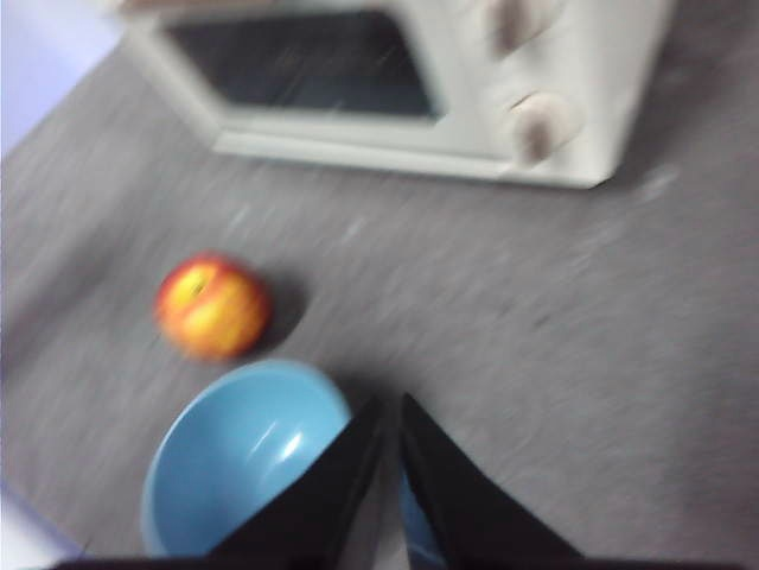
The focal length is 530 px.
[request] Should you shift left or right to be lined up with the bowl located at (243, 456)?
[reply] Left
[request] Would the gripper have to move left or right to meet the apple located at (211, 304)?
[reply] Left
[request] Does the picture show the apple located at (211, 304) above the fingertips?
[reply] Yes
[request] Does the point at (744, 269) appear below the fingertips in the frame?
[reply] No
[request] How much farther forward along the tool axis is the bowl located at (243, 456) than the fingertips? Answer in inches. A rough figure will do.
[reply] 6 inches
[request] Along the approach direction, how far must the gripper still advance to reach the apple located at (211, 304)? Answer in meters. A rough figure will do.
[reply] 0.21 meters
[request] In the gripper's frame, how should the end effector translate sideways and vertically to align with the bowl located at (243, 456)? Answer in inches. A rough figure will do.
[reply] Left: 4 inches / down: 6 inches
